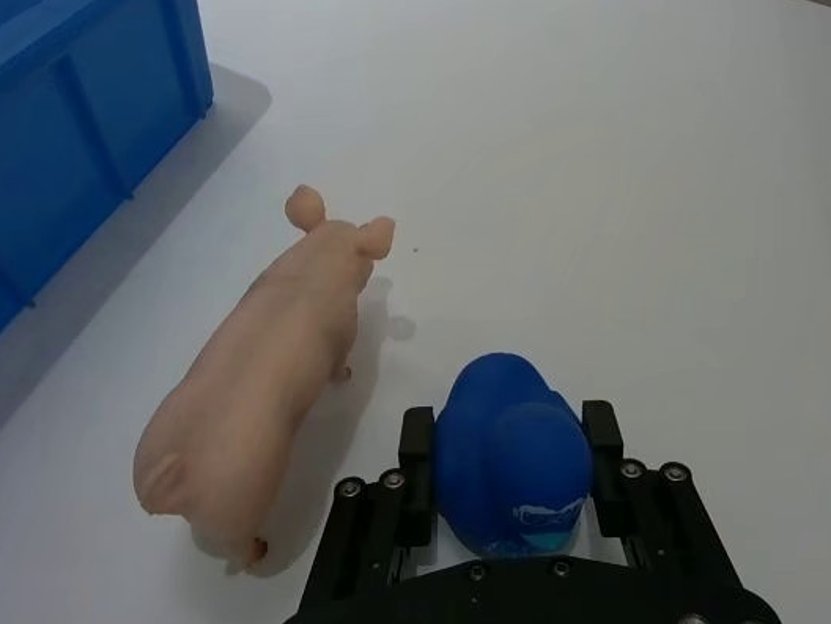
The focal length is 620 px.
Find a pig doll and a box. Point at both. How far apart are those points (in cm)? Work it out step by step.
Pig doll: at (251, 401), depth ≈ 12.8 cm
Box: at (85, 38), depth ≈ 16.8 cm
Difference in the image plane ≈ 10.9 cm
Depth difference = 16.8 - 12.8 = 4.0 cm
Straight-line distance = √(difference in the image plane² + depth difference²) = √(10.9² + 4.0²) = 11.6 cm
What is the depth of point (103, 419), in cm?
16.7
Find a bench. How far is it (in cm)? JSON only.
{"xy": [699, 177], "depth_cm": 27.1}
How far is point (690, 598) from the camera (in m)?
0.104
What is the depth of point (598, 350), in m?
0.209
